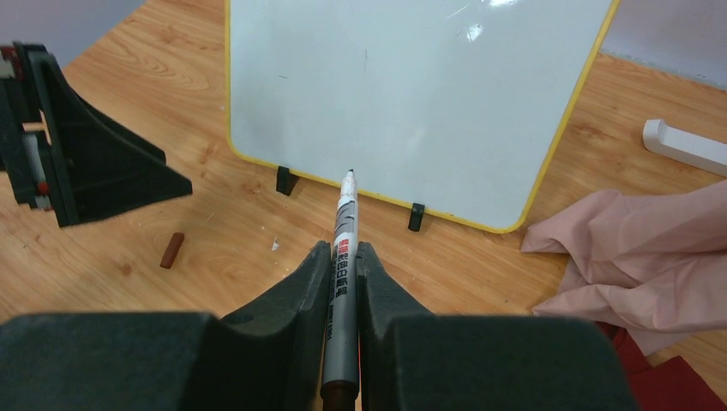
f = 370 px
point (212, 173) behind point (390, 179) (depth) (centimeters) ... 7.4
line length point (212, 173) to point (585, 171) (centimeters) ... 46.4
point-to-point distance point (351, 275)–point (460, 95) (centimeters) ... 26.6
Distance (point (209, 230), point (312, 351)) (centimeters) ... 38.8
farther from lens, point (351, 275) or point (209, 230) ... point (209, 230)
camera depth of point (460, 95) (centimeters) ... 33.9
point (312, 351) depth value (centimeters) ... 8.5
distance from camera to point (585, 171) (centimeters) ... 44.2
